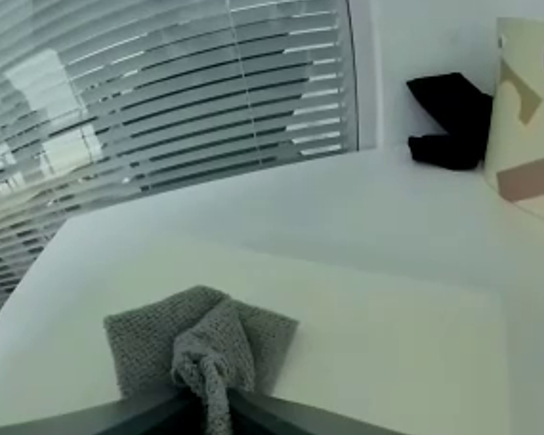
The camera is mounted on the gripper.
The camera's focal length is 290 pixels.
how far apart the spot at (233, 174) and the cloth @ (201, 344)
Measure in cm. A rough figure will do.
That's roughly 40 cm.
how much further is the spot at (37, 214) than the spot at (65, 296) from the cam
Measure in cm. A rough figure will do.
Close to 20 cm.
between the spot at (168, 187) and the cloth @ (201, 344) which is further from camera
The spot at (168, 187) is further.
